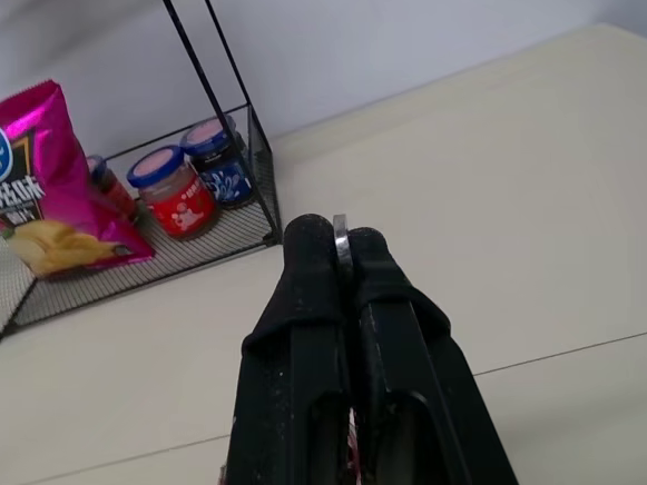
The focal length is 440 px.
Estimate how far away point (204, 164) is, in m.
0.430
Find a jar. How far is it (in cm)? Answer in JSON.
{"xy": [172, 189], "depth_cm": 41.2}
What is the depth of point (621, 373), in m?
0.211
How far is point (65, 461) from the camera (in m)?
0.284
